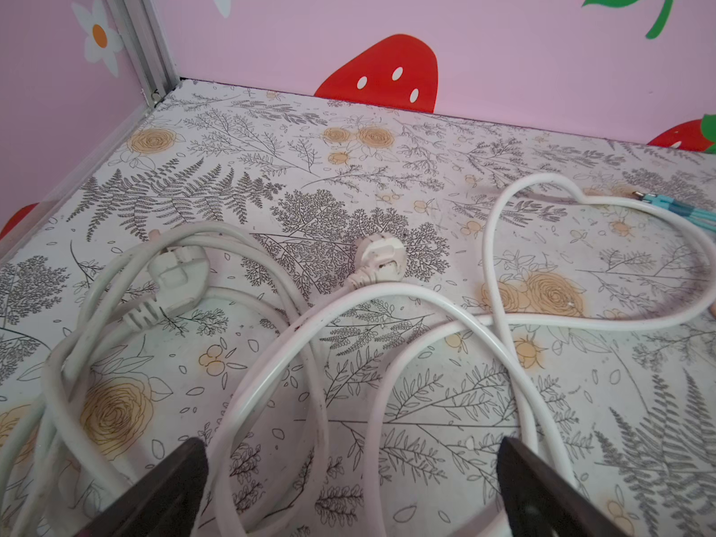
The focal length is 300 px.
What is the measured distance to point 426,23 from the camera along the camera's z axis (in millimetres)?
345

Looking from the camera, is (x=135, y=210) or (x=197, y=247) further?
(x=135, y=210)

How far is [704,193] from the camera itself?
1.045 ft

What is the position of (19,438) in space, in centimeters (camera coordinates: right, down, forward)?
(-14.8, 6.9, 12.5)

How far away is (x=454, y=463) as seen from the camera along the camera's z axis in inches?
5.81

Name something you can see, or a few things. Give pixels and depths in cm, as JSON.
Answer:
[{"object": "white plug", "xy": [376, 263], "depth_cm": 17.9}]

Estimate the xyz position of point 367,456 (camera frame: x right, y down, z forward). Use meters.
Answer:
(0.004, 0.079, 0.132)

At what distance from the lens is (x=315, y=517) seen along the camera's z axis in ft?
0.424

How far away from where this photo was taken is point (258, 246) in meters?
0.192

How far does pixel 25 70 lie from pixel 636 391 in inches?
19.94

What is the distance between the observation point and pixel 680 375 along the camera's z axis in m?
0.189

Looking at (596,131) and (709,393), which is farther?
(596,131)

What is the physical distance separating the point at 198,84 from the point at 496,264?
14.84 inches

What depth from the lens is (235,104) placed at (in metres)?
0.339

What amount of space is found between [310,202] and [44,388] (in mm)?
188

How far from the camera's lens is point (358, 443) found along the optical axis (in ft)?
0.488

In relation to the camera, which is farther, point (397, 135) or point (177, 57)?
point (177, 57)

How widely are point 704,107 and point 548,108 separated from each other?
6.95 inches
